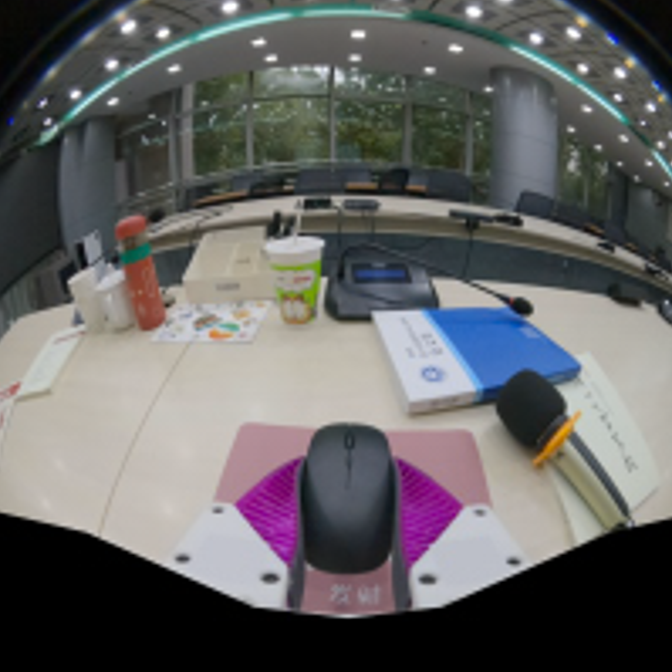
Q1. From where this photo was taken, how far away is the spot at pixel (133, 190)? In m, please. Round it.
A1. about 3.97 meters

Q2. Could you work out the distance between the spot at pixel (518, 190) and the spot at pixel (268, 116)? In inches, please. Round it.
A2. about 160 inches

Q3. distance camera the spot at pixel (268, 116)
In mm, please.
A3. about 3858 millimeters

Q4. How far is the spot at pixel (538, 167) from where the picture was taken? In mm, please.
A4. about 2614 millimeters

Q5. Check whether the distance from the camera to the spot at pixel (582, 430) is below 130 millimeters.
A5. no

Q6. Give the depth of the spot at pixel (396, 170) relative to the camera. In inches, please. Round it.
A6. about 96 inches

